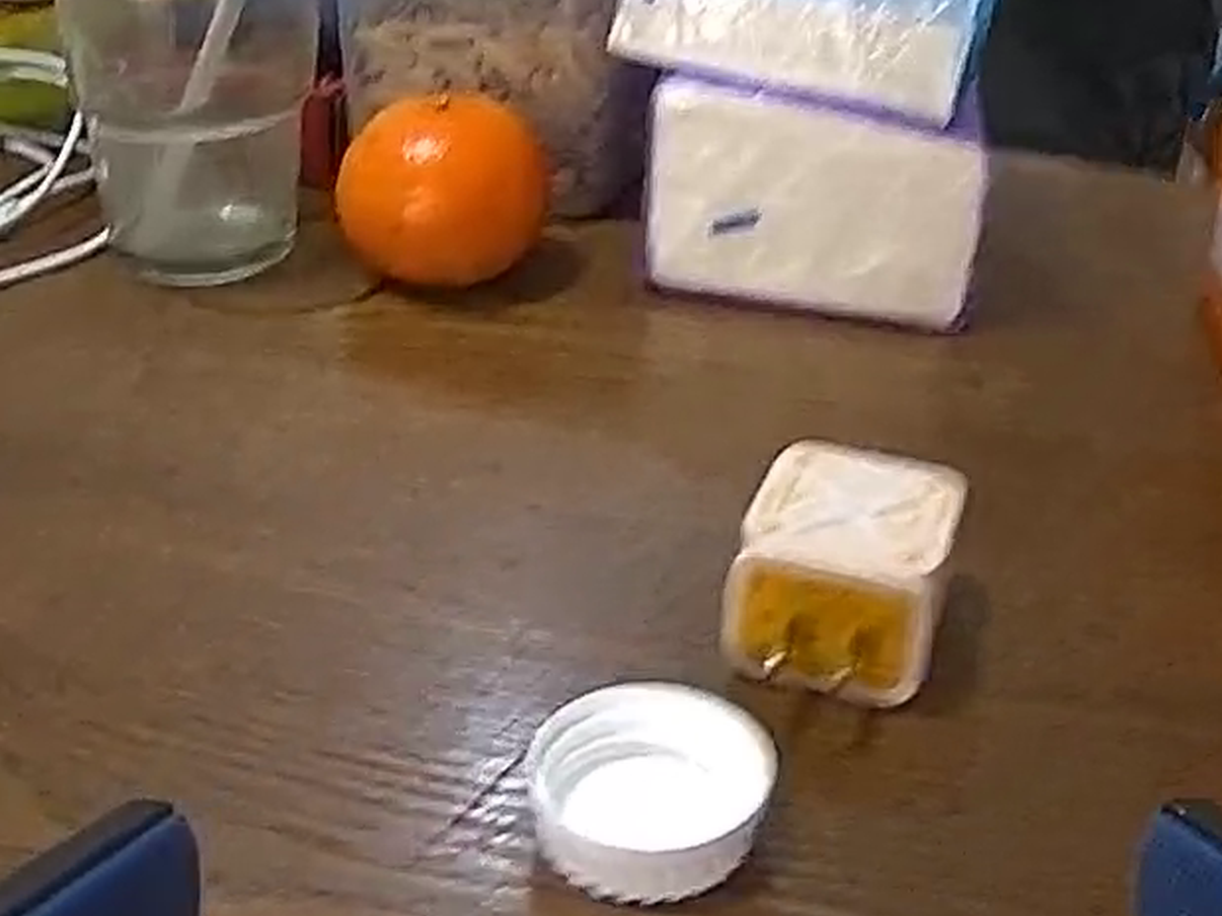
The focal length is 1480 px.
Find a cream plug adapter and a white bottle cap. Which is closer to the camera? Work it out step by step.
Cream plug adapter: at (845, 575), depth ≈ 27.5 cm
White bottle cap: at (650, 790), depth ≈ 24.6 cm
Comparison: 24.6 < 27.5
Closer: white bottle cap
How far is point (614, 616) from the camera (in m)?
0.31
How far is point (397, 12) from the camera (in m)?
0.47
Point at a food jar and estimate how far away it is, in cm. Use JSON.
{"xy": [482, 22], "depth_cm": 46.4}
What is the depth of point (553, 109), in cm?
47.3
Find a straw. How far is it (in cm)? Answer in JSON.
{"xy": [226, 10], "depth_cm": 40.7}
